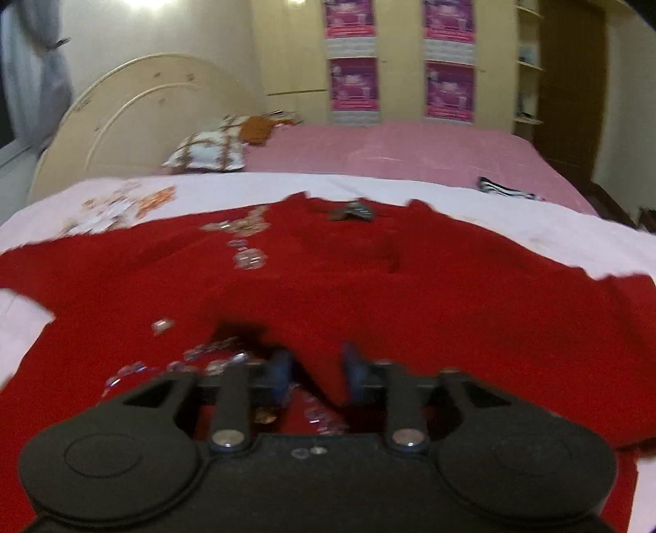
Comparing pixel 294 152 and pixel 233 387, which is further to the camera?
pixel 294 152

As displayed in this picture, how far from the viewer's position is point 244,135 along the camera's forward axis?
52.08 inches

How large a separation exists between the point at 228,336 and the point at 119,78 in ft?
4.91

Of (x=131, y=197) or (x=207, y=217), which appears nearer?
(x=207, y=217)

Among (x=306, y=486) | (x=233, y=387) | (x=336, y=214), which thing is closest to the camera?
(x=306, y=486)

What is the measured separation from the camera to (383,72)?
1.92m

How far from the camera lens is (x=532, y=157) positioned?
3.294 feet

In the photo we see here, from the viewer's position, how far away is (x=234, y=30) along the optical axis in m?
1.58

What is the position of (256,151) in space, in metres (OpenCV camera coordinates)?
(-0.319, -0.626, 1.377)

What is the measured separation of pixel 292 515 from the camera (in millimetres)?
37

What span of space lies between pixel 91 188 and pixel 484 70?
2.46m

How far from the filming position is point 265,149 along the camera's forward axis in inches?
55.15

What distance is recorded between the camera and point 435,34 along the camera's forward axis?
1.57 metres

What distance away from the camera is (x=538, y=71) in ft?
5.53

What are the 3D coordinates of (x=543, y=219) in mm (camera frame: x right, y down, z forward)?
(246, -67, 270)

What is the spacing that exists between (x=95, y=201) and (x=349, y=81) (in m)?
2.24

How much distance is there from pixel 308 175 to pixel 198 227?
0.17 metres
